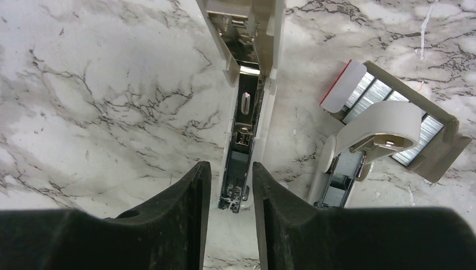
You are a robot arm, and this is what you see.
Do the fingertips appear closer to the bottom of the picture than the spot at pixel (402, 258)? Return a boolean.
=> false
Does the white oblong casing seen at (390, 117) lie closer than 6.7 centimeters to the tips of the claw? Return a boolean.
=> false
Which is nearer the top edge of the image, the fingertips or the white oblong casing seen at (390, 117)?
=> the white oblong casing seen at (390, 117)
